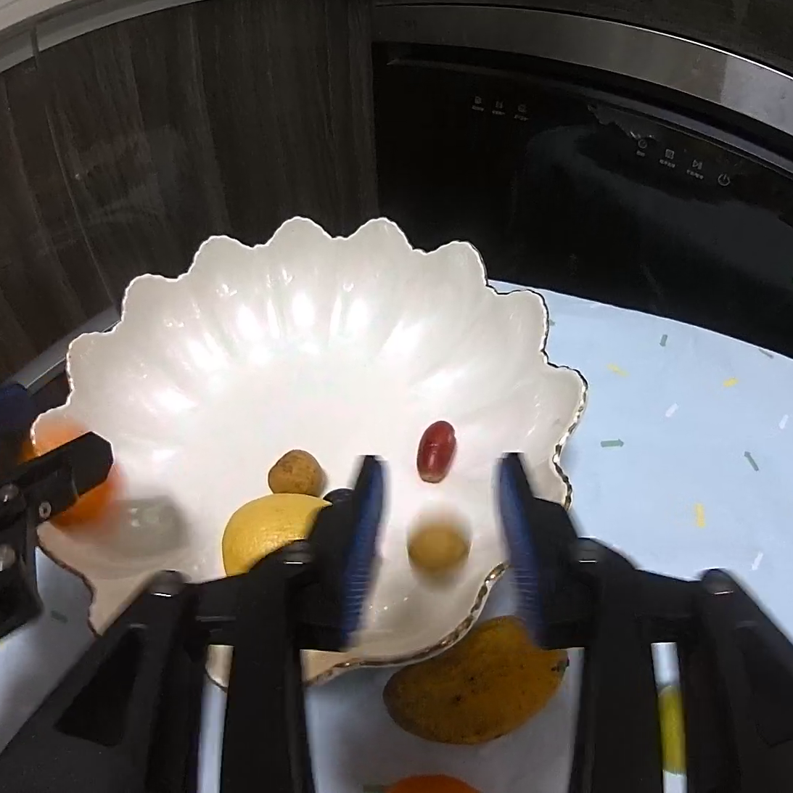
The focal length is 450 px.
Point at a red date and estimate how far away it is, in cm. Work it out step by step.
Position in the image: (437, 448)
Edges: (428, 482), (444, 421)
Size in the image = sqrt((444 - 428)^2 + (482 - 421)^2) = 63 px
Real size: about 3.3 cm
Distance = focal length * real size / size in the image = 450 * 3.3 / 63 = 23.6 cm
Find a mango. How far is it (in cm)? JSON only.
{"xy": [476, 678], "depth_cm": 13.6}
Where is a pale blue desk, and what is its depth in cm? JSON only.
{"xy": [686, 430], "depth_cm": 25.4}
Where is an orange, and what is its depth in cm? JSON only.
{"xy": [95, 503], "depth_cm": 16.1}
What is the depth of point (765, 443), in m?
0.24
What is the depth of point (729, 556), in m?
0.19
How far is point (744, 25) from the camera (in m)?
0.22
